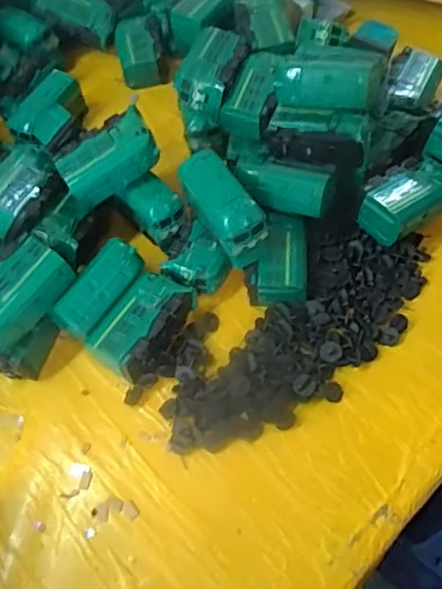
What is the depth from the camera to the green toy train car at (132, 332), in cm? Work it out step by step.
Edges: (179, 283), (108, 366)
Real size across the view ~ 9.5 cm
Size in pixels = sqrt((179 - 108)**2 + (366 - 283)**2) = 109 px
Focal length ~ 570 px
Distance = focal length * real size / size in pixels = 570 * 9.5 / 109 = 49.7 cm
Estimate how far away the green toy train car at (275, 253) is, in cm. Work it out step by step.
Edges: (269, 212), (269, 305)
Real size across the view ~ 8.4 cm
Size in pixels = 305 - 212 = 93 px
Distance = focal length * real size / size in pixels = 570 * 8.4 / 93 = 51.5 cm
